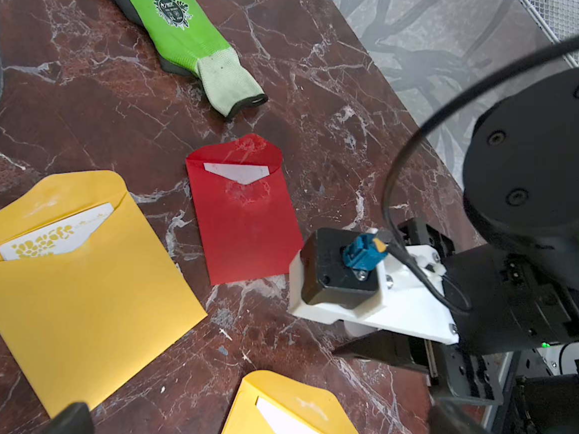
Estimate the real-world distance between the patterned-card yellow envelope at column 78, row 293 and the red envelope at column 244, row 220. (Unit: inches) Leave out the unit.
5.8

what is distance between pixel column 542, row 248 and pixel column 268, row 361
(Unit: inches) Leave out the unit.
7.9

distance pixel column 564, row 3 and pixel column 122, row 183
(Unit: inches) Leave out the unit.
23.0

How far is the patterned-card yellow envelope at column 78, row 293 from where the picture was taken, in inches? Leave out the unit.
8.0

